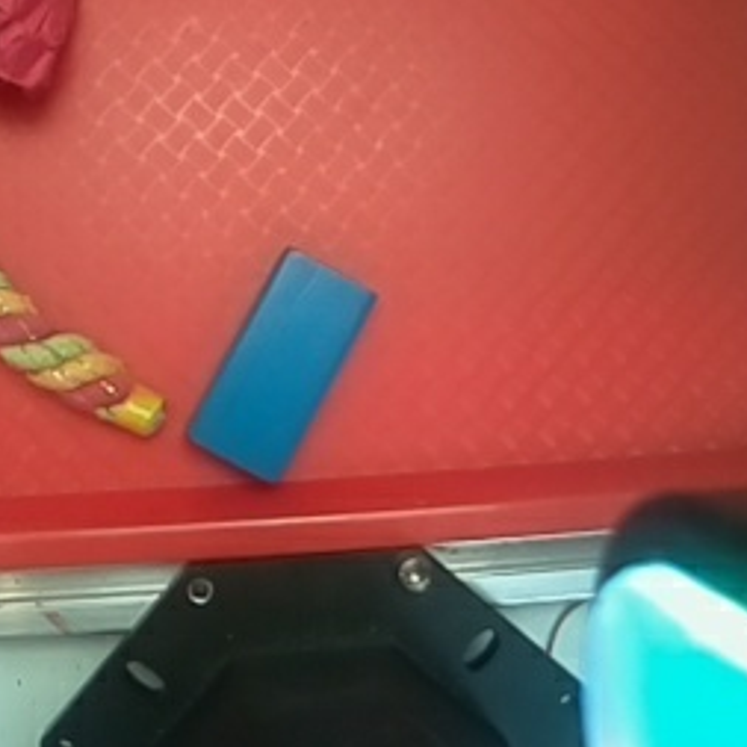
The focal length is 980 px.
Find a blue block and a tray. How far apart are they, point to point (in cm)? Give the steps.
Blue block: pixel (281, 364), depth ≈ 27.0 cm
Tray: pixel (532, 16), depth ≈ 29.4 cm
Offset across the image ≈ 13.0 cm
Depth offset = 29.4 - 27.0 = 2.4 cm
Straight-line distance = √(offset across the image² + depth offset²) = √(13.0² + 2.4²) = 13.2 cm
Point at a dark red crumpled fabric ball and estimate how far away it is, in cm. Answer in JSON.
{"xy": [4, 13], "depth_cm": 24.8}
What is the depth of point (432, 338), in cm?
28.6
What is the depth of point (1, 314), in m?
0.269
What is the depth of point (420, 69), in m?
0.292
